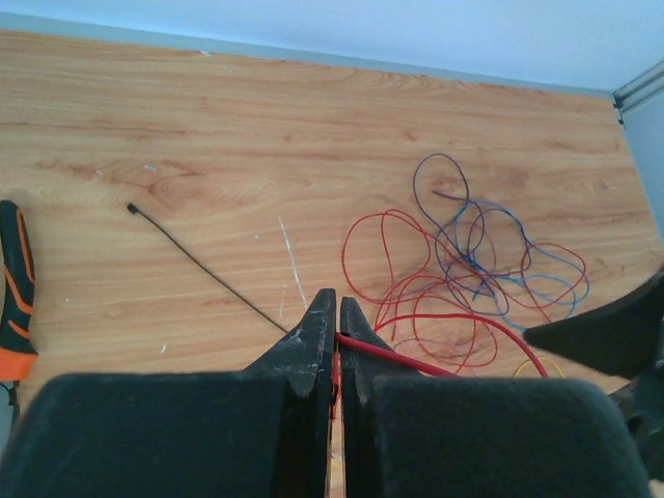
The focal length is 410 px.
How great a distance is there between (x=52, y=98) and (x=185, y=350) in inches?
9.84

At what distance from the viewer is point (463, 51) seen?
1.685 ft

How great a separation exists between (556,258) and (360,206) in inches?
10.60

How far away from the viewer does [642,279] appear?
554 mm

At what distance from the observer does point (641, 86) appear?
25.73 inches

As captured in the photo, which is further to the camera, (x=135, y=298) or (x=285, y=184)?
(x=285, y=184)

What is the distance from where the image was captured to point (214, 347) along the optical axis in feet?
1.120

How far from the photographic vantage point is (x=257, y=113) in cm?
41.7

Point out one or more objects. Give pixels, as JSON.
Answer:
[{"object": "wires", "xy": [467, 272]}, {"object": "zip tie", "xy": [202, 268]}]

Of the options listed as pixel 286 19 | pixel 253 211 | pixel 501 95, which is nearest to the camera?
pixel 253 211

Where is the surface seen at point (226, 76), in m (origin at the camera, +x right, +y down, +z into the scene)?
(-0.115, -0.182, 0.416)

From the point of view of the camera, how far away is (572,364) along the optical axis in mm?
470

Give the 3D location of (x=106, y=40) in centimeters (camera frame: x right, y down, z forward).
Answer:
(-22.2, -20.2, 38.2)

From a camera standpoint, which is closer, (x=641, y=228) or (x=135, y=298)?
(x=135, y=298)

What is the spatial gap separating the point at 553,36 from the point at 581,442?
622 millimetres

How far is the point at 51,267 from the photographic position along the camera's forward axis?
1.037ft

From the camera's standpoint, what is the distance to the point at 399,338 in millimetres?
403

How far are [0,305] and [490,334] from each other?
0.445 metres
